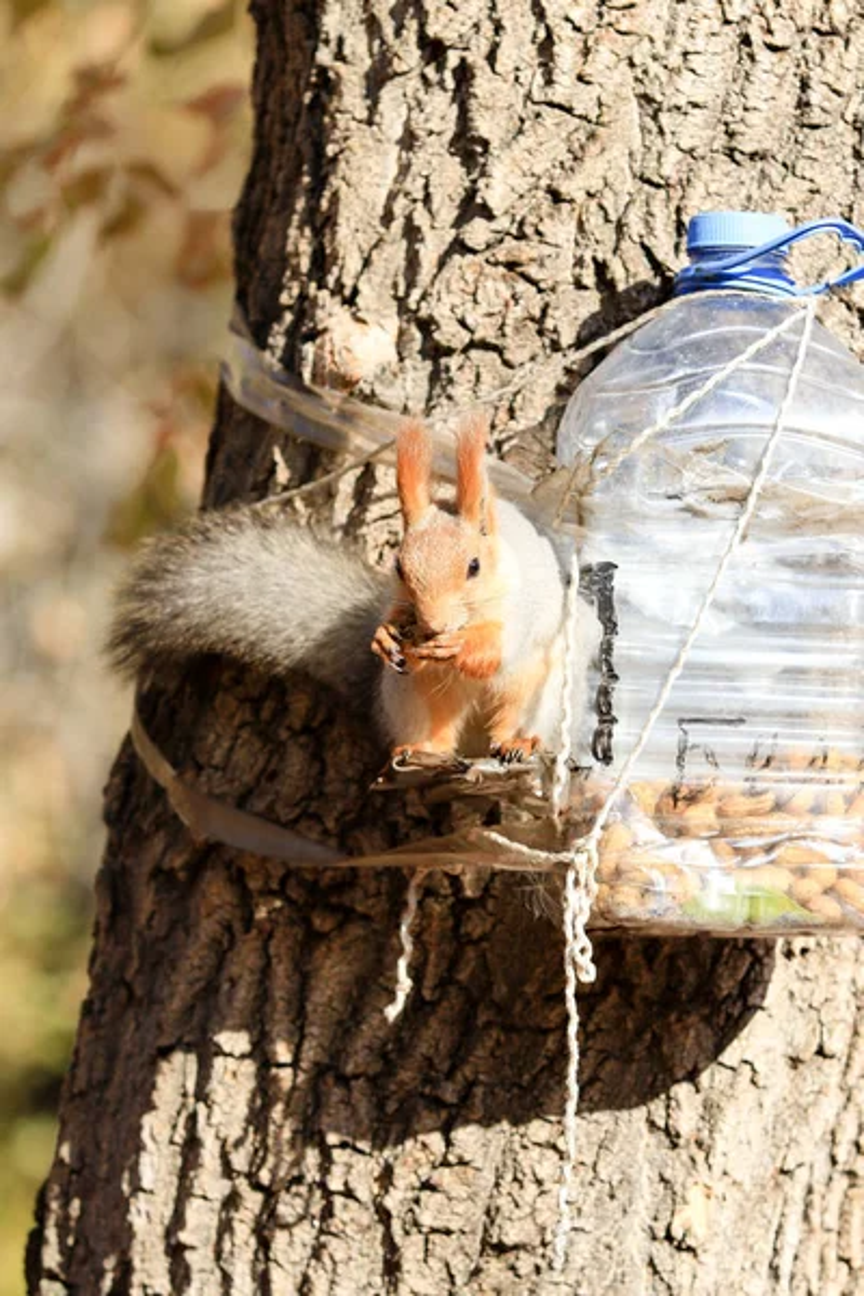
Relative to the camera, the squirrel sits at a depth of 1.4 metres.
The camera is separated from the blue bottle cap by 1.3 metres.
